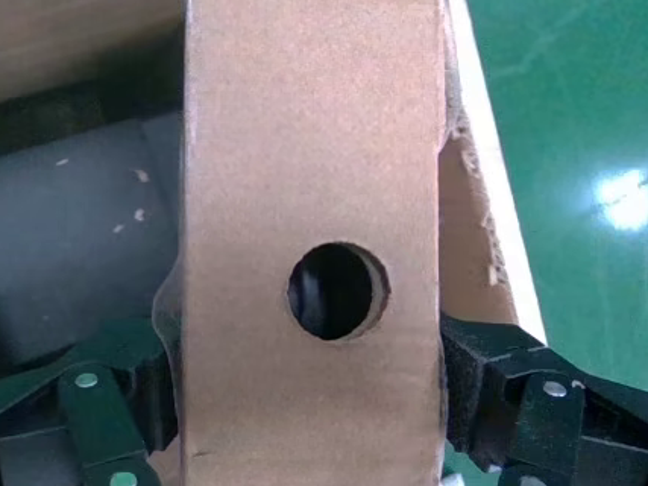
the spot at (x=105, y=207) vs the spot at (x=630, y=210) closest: The spot at (x=105, y=207)
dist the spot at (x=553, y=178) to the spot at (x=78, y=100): 46.6 centimetres
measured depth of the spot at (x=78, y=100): 54.4 centimetres
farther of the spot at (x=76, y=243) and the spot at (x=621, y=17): The spot at (x=621, y=17)
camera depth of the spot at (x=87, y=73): 50.7 centimetres
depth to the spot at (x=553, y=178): 69.7 centimetres
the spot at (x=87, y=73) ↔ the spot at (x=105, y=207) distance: 11.3 centimetres
